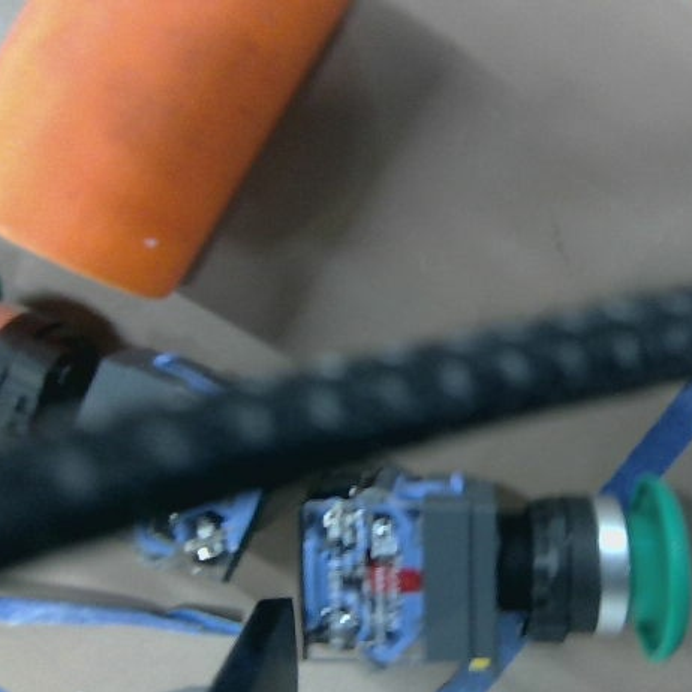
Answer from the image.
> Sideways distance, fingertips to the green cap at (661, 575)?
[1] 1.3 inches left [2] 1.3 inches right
[2] 1.3 inches right
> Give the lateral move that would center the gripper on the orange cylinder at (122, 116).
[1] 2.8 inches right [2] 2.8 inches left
[2] 2.8 inches left
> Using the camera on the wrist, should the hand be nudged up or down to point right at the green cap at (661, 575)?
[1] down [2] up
[2] up
